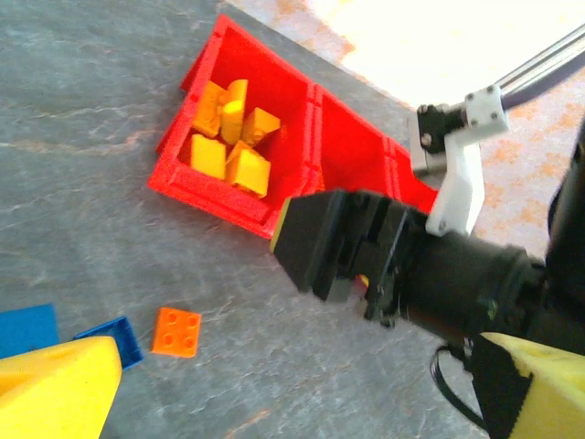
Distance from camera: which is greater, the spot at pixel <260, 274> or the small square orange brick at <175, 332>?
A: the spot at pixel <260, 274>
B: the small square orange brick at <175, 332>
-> A: the spot at pixel <260, 274>
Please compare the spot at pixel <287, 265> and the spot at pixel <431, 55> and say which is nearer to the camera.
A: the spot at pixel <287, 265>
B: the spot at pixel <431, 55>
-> A: the spot at pixel <287, 265>
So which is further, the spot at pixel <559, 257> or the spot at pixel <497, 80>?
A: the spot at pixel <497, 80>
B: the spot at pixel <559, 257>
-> A: the spot at pixel <497, 80>
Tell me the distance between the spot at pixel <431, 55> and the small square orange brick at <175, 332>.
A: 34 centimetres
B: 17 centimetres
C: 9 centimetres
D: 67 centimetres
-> D: 67 centimetres
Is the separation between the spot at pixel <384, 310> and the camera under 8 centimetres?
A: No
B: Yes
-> A: No
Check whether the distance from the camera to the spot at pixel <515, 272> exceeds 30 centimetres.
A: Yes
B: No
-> B: No
